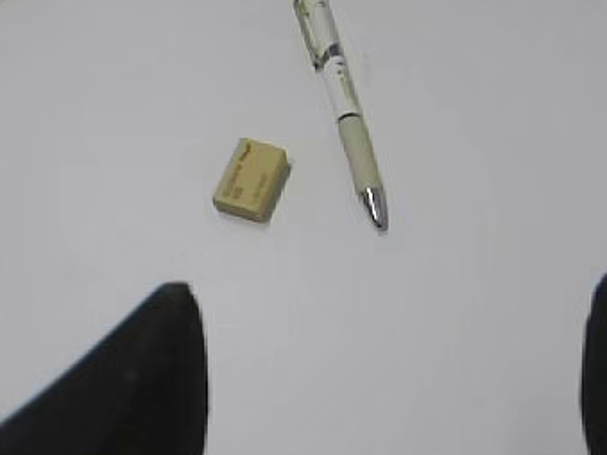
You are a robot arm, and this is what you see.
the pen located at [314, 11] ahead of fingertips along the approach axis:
312 millimeters
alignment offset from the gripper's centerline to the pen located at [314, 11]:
34 millimeters to the left and 34 millimeters down
